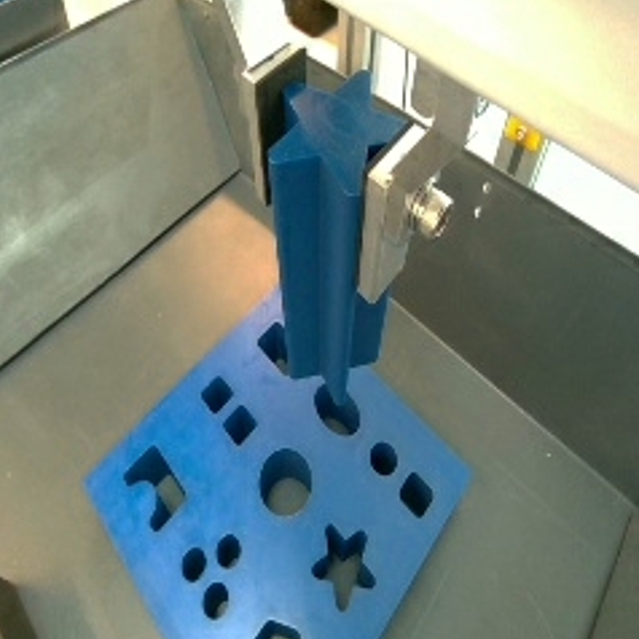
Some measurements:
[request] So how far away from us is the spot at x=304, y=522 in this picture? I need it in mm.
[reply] 328 mm
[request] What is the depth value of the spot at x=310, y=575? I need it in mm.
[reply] 310 mm
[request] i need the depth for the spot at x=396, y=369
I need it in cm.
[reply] 45.3 cm
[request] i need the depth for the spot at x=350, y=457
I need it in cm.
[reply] 35.3 cm
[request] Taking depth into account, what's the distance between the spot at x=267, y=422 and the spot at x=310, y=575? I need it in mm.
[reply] 101 mm
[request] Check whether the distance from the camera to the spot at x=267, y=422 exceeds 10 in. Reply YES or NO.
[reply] YES
